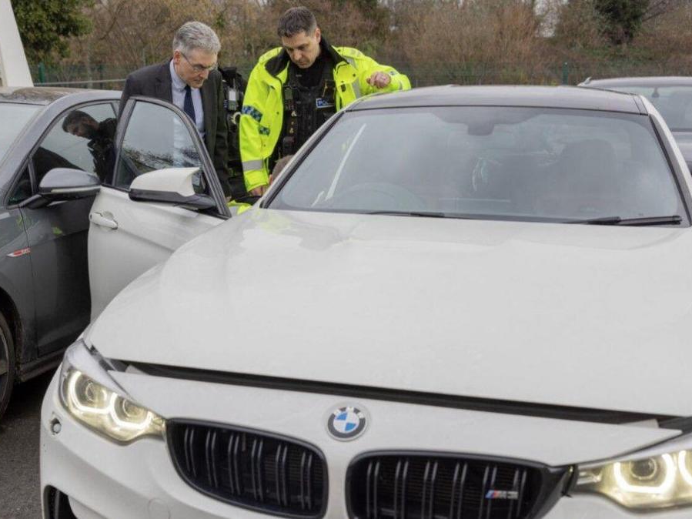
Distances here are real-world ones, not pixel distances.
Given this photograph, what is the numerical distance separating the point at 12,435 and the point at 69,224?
1.05 meters

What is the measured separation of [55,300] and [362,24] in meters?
37.0

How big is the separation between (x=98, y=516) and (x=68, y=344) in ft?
7.60

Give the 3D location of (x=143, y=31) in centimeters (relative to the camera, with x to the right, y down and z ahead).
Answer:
(-708, -798, 3091)

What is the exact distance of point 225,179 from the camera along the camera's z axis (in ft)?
18.2

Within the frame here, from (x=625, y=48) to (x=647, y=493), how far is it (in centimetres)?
3894

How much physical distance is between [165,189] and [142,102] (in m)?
1.17

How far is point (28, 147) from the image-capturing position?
4297 millimetres

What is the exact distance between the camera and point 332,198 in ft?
11.0

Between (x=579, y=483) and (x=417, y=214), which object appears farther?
(x=417, y=214)

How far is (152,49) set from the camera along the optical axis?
30900 millimetres

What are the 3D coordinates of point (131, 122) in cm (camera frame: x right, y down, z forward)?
(-108, -69, 444)

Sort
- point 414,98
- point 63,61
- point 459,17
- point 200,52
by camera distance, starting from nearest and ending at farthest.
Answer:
point 414,98 < point 200,52 < point 63,61 < point 459,17

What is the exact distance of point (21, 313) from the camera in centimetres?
400

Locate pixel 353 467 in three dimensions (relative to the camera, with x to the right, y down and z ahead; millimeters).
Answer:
(16, 430, 1833)

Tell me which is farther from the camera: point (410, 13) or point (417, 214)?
point (410, 13)

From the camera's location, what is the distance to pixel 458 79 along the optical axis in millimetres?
26480

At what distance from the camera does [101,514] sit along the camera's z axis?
206 centimetres

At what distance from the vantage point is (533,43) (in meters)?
35.1

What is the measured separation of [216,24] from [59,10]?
8.18 m

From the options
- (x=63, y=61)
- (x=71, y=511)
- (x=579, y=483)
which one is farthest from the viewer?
(x=63, y=61)

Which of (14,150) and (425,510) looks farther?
(14,150)

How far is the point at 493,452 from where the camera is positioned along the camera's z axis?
179 cm
